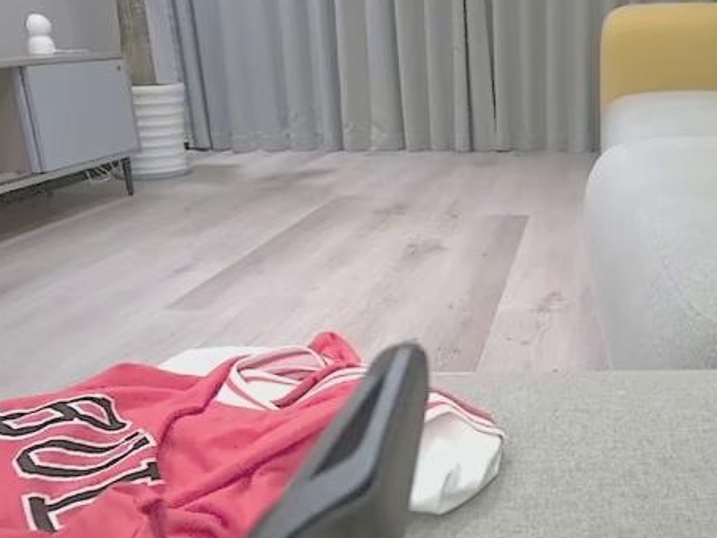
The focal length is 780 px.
measured depth of the spot at 106,21 = 12 feet
camera proximity the spot at 394,244 vs the spot at 477,43 = the spot at 394,244
the spot at 241,83 camera distance = 13 feet
the spot at 644,64 depth estimate = 9 feet
